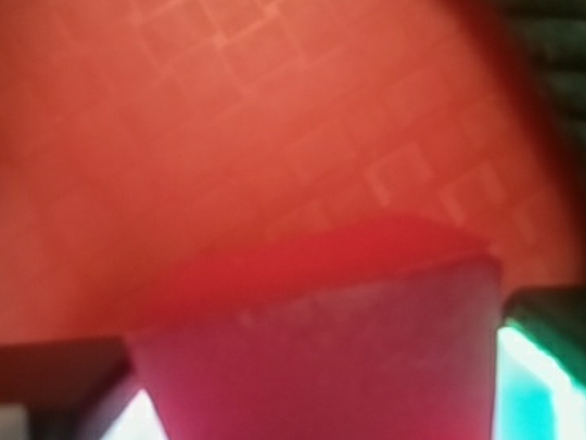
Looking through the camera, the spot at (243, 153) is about 7.3 cm away.
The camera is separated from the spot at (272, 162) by 7.3 cm.
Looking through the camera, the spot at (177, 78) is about 7.1 cm away.
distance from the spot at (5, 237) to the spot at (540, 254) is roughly 7.6 cm
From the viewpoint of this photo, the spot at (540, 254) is 7.6 cm away.
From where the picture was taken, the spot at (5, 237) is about 7.2 cm away.
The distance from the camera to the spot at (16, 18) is 6.9 cm.
